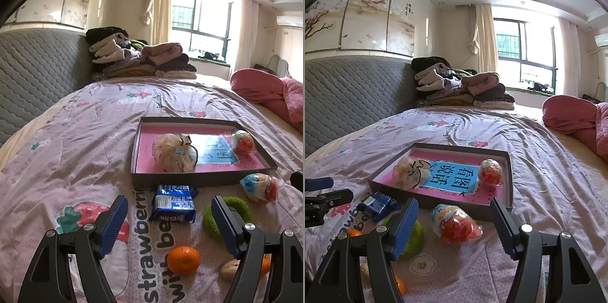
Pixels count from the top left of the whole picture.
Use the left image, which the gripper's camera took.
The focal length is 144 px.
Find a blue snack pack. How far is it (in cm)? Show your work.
Pixel: (174, 206)
Edge pixels: (152, 203), (194, 204)
Size in the image = sqrt((194 - 152)^2 + (204 - 203)^2) = 42 px
Real size: about 5.8 cm
Distance = focal length * real size / size in the image = 144 * 5.8 / 42 = 19.9 cm
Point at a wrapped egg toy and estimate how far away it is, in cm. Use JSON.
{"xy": [243, 142], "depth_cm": 30.6}
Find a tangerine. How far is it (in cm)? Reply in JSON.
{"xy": [183, 261], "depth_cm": 13.2}
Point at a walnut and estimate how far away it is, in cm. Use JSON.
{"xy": [229, 268], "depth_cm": 12.8}
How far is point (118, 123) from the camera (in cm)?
39.7
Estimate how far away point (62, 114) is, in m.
0.44
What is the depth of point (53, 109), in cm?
49.9
